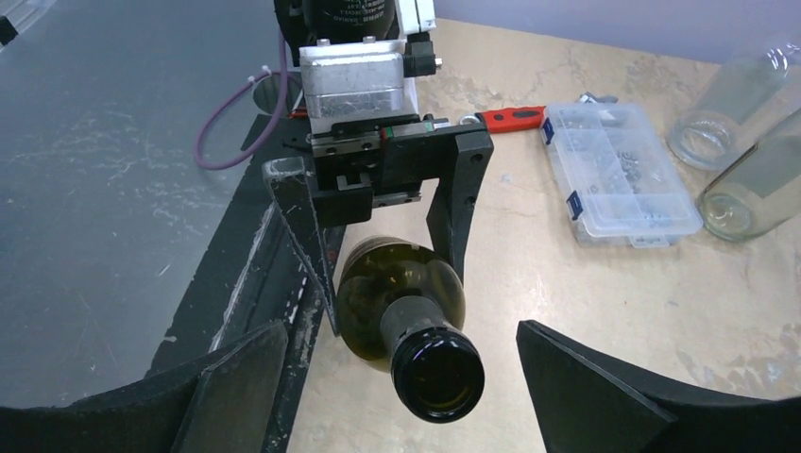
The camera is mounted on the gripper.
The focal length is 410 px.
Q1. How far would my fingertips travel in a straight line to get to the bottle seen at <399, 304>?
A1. 3.4 cm

